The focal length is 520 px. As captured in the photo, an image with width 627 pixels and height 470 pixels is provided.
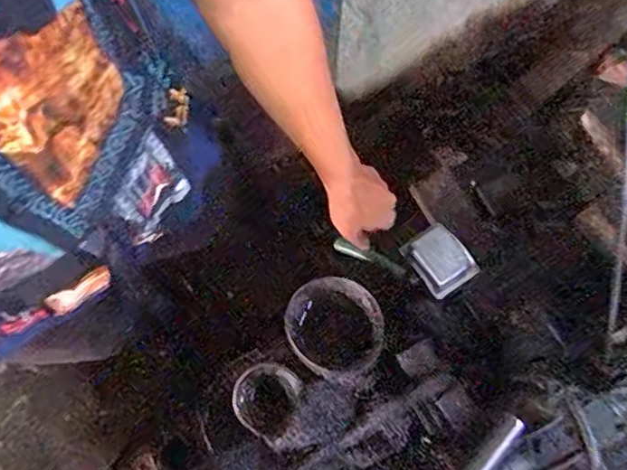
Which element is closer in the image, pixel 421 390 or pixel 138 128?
pixel 138 128

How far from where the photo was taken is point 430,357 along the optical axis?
624mm

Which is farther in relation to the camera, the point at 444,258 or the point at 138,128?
the point at 444,258

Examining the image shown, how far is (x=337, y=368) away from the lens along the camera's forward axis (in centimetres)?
61.6

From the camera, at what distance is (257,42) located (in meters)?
0.400

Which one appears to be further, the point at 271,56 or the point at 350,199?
the point at 350,199

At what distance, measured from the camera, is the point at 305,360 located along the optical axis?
615mm

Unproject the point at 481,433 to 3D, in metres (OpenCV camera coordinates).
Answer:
(0.184, 0.217, 0.565)

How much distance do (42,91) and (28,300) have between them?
0.237 meters

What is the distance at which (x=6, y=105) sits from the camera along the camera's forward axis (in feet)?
0.830

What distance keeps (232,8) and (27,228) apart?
0.662 ft

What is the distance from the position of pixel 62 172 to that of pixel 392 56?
3.319 feet

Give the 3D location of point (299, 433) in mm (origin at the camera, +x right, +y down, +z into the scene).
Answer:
(-16, 224, 586)

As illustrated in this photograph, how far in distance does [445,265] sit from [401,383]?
0.165 m

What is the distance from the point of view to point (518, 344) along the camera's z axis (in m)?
0.634

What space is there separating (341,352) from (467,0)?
913mm

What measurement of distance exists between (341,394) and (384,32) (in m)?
0.811

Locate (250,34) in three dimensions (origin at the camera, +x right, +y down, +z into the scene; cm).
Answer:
(-4.6, -14.8, 39.3)

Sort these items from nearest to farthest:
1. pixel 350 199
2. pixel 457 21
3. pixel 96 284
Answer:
1. pixel 96 284
2. pixel 350 199
3. pixel 457 21

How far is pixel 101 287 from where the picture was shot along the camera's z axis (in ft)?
1.710

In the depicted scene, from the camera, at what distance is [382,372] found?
615mm

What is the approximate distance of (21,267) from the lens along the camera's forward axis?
357 millimetres

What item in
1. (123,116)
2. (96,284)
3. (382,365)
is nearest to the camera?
(123,116)
